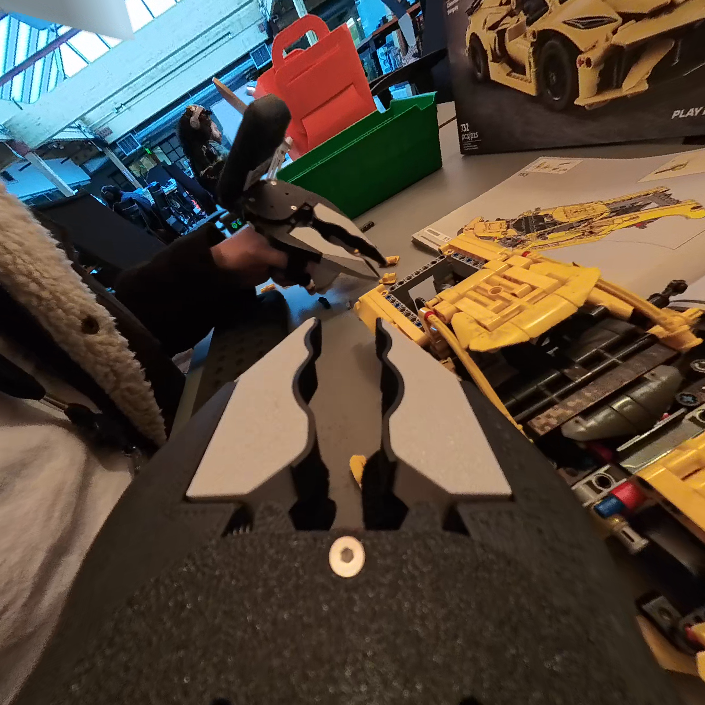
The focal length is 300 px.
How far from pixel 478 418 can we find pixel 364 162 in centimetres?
50.8

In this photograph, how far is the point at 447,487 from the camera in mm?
64

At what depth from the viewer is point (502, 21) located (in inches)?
13.54

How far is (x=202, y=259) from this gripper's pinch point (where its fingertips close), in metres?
0.279

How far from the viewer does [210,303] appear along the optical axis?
374 mm

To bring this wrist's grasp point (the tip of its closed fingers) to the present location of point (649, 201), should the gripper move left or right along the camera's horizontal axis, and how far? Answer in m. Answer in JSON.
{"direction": "right", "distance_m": 0.222}

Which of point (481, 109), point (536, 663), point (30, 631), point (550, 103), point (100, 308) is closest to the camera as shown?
point (536, 663)

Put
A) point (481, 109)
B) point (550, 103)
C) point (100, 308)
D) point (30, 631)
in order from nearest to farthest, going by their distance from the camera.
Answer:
1. point (30, 631)
2. point (100, 308)
3. point (550, 103)
4. point (481, 109)

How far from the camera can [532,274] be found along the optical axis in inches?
5.93

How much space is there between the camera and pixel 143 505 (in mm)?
61

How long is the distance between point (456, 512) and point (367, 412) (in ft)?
0.536

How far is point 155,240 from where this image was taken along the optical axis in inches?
48.57

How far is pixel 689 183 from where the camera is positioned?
0.695ft

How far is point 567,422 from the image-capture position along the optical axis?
12.2 centimetres

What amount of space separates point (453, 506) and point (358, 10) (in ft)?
22.551

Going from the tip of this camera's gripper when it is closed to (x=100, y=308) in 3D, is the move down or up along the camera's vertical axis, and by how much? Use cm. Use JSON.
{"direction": "up", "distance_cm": 2.0}

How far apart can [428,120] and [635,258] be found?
412mm

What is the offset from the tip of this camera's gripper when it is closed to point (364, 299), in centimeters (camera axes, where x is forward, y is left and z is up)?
(9.0, -1.0, 2.9)

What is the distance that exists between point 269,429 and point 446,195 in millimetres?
455

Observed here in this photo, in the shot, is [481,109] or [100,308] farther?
[481,109]

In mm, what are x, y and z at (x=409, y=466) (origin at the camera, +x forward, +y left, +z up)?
(68, -13, -26)

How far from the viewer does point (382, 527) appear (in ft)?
0.536

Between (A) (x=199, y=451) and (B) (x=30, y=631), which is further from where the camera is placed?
(B) (x=30, y=631)

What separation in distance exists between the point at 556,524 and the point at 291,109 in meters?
1.104

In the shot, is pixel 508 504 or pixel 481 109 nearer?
pixel 508 504

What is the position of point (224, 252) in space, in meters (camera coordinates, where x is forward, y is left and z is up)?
(0.345, 0.150, 0.117)

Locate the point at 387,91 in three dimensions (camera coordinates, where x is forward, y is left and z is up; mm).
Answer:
(1294, -152, 1141)
